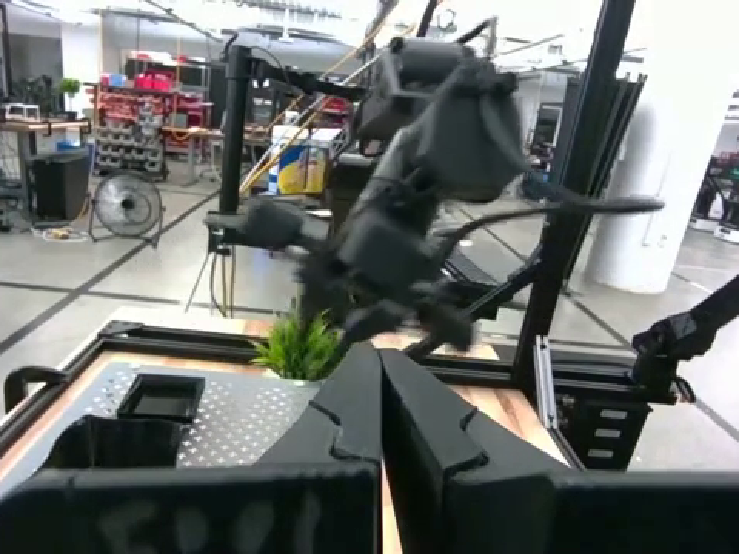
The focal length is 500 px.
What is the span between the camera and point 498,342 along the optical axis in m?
0.876

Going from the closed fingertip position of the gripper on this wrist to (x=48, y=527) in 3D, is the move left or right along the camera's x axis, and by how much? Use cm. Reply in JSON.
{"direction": "left", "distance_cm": 2.7}

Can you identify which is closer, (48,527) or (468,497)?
(48,527)

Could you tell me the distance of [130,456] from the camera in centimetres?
43.8

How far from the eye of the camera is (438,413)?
0.075m

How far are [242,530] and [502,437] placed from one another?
0.042 metres

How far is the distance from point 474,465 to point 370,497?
2.9 centimetres

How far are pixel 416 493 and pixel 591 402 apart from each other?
0.803 metres

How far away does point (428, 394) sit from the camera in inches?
3.22

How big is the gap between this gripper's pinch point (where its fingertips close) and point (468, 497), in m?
0.054

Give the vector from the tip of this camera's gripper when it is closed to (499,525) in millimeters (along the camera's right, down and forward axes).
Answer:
(9, 4, -61)

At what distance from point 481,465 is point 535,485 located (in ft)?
0.058

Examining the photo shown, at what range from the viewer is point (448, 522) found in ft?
0.205

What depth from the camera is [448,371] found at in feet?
2.349

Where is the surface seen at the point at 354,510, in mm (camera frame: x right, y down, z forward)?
(-1, 17, 37)

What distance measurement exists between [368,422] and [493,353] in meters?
0.801

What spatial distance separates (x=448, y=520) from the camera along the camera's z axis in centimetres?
6.3

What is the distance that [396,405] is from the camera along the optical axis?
3.31 inches

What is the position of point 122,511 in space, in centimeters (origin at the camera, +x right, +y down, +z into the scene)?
(-1.8, 1.7, 3.5)

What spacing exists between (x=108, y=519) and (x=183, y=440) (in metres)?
0.490

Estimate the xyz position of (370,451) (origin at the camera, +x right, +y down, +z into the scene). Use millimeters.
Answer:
(0, 22, 64)

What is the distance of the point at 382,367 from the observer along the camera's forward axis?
94 millimetres
